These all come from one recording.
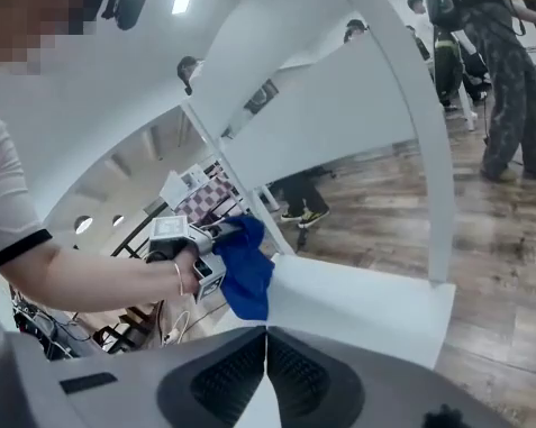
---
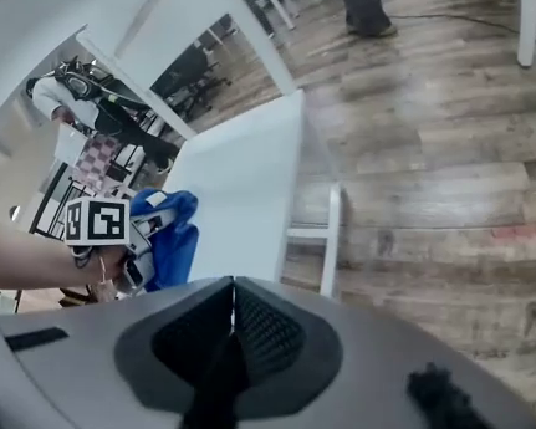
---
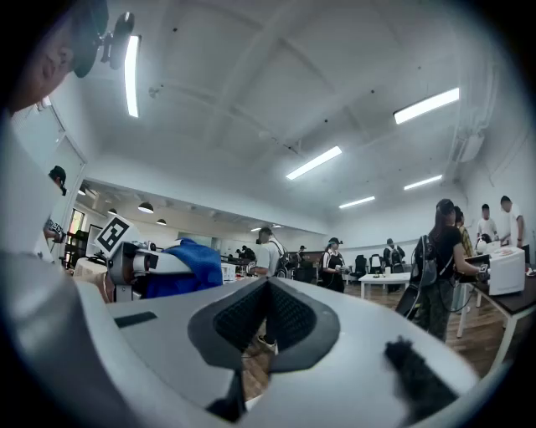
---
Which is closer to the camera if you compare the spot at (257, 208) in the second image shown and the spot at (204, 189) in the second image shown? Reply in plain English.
Measured from the camera, the closer of the spot at (257, 208) in the second image shown and the spot at (204, 189) in the second image shown is the spot at (257, 208) in the second image shown.
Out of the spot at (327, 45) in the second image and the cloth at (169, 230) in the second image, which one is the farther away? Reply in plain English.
Comparing the cloth at (169, 230) in the second image and the spot at (327, 45) in the second image, the more distant object is the spot at (327, 45) in the second image.
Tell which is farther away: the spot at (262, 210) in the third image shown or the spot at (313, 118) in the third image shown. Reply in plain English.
Seen from the camera, of the spot at (262, 210) in the third image shown and the spot at (313, 118) in the third image shown the further one is the spot at (262, 210) in the third image shown.
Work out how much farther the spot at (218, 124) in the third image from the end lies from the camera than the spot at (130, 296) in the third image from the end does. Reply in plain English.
Subtracting the depth of the spot at (130, 296) in the third image from the end from that of the spot at (218, 124) in the third image from the end gives 98 millimetres.
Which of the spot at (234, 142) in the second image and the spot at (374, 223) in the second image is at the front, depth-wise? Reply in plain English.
Comparing how far the spot at (234, 142) in the second image and the spot at (374, 223) in the second image are from the camera, the nearer is the spot at (234, 142) in the second image.
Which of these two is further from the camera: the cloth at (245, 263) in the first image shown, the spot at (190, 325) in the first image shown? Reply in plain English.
Checking the cloth at (245, 263) in the first image shown against the spot at (190, 325) in the first image shown, the farther from the camera turns out to be the spot at (190, 325) in the first image shown.
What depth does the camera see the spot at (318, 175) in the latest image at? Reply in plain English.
The camera's distance to the spot at (318, 175) in the latest image comes out to 3661 millimetres.
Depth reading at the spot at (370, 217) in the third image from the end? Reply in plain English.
The camera is separated from the spot at (370, 217) in the third image from the end by 1010 millimetres.
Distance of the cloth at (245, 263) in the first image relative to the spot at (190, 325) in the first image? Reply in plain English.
In the real scene, the spot at (190, 325) in the first image and the cloth at (245, 263) in the first image are separated by 1283 millimetres, point to point.
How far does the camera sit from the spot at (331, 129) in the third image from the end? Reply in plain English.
From where the picture was taken, the spot at (331, 129) in the third image from the end is about 171 millimetres away.
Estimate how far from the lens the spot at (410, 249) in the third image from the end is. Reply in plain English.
In camera coordinates, the spot at (410, 249) in the third image from the end has a depth of 638 millimetres.
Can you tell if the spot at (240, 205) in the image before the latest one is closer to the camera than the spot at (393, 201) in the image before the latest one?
Yes.
